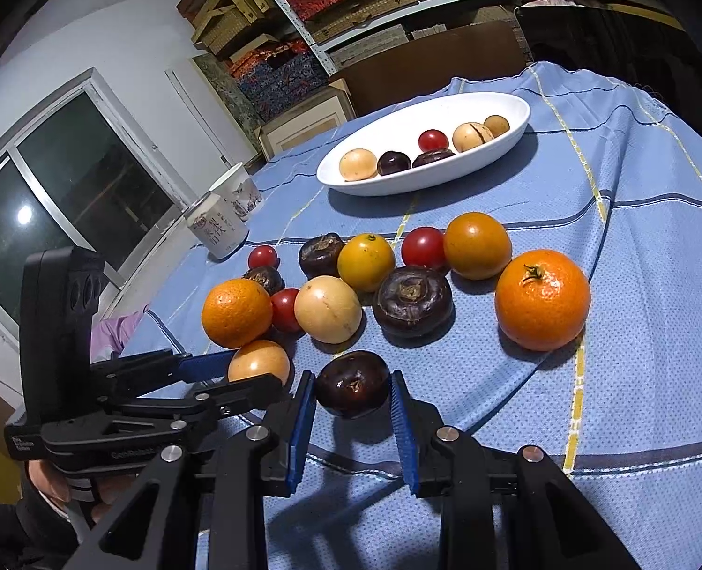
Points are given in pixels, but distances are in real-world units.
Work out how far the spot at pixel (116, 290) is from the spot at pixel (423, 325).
148.5 centimetres
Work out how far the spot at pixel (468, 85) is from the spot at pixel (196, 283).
60.9 centimetres
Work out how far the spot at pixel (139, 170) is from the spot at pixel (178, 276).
123.7 centimetres
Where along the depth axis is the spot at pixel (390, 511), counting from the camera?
9.4 centimetres
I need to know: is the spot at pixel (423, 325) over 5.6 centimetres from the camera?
Yep
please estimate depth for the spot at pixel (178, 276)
47.7 centimetres
